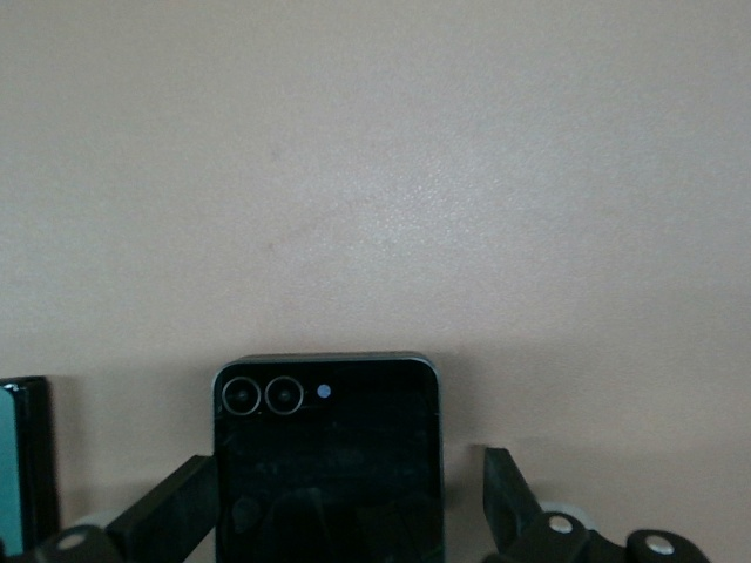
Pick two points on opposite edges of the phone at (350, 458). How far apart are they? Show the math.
Real size ≈ 6.9 cm
Endpoints: (217, 461), (441, 457)
Apparent size = sqrt((441 - 217)^2 + (461 - 457)^2) = 224 px
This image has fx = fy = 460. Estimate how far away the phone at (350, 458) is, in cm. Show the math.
Distance = focal length * real size / apparent size = 460 * 6.9 / 224 = 14.2 cm
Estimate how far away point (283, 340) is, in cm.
15.5
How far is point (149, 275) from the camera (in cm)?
15.5
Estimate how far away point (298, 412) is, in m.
0.139
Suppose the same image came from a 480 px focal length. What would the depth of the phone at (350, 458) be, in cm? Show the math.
Distance = focal length * real size / apparent size = 480 * 6.9 / 224 = 14.8 cm
